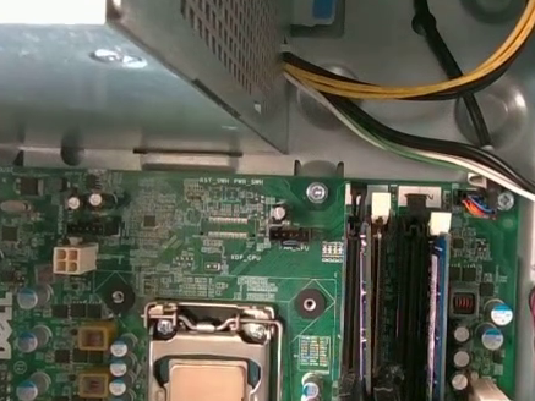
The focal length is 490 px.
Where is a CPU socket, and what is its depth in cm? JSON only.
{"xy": [214, 352], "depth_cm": 18.4}
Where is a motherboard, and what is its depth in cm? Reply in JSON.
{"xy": [145, 317], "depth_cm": 18.3}
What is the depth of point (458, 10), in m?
0.20
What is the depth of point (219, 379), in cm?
18.4
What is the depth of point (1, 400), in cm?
18.9
